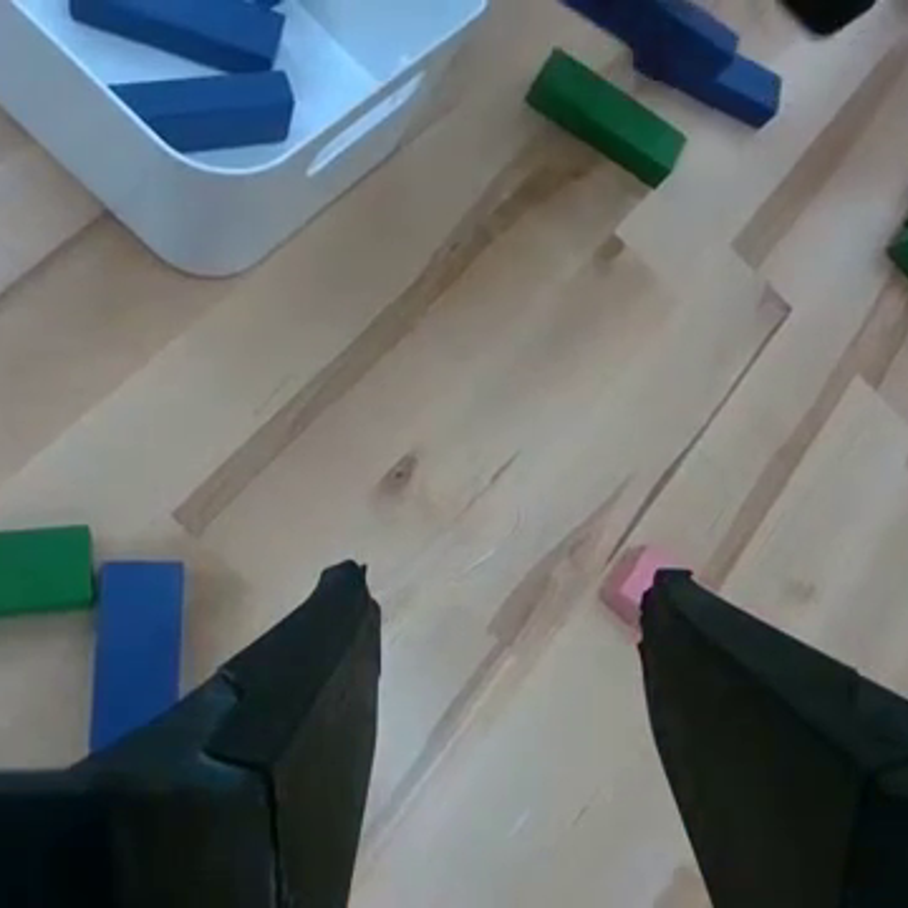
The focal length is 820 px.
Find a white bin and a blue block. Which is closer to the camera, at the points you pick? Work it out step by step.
White bin: pixel (210, 205), depth ≈ 24.4 cm
Blue block: pixel (215, 112), depth ≈ 29.5 cm
Depths: 24.4 < 29.5
Closer to the camera: white bin
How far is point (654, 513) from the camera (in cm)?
33.2
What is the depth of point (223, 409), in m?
0.288
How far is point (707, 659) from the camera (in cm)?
8.2
